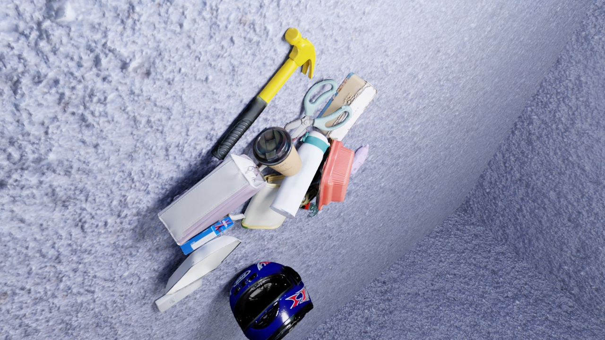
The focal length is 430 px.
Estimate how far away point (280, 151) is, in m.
1.06
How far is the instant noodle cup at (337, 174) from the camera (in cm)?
122.2
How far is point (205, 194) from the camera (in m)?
0.86
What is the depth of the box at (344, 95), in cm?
110.7
